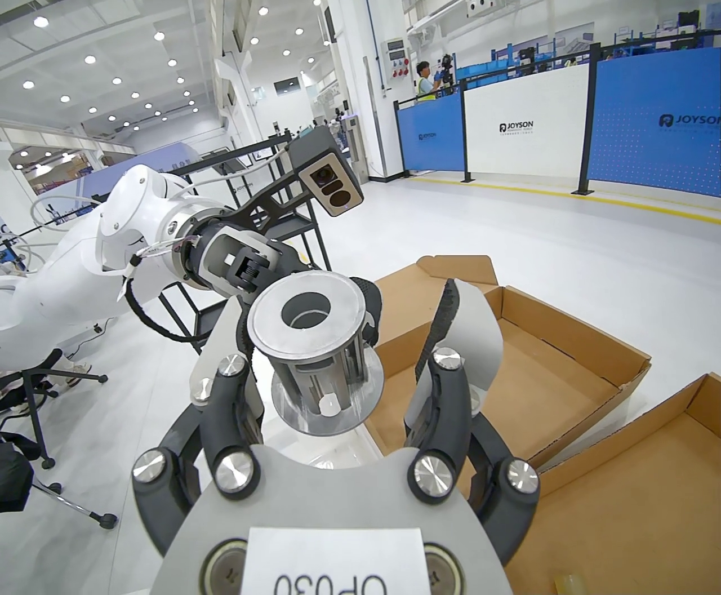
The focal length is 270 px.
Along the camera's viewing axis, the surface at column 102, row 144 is 4.75 meters out.
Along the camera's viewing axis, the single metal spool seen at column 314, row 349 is 0.10 meters out.
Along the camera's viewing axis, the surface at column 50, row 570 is 0.94 meters out.
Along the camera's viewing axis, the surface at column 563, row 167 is 2.32 meters out.
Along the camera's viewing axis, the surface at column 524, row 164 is 2.64 meters out.
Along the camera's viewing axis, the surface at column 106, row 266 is 0.27 meters out.
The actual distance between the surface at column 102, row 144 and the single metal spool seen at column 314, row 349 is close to 6.80 meters.
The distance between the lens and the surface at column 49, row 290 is 0.29 meters.
